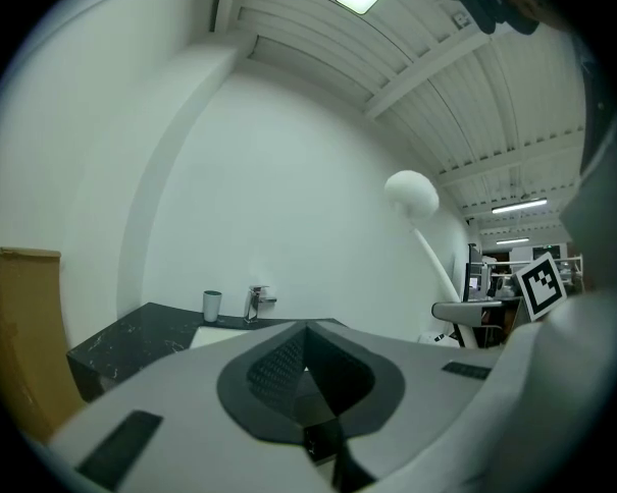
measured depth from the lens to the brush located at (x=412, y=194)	9.2 inches
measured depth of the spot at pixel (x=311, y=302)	34.7 inches
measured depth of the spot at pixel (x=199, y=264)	25.0 inches
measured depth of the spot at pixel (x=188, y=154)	24.1 inches
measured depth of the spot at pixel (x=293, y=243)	33.5 inches
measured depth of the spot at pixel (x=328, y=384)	2.9 inches
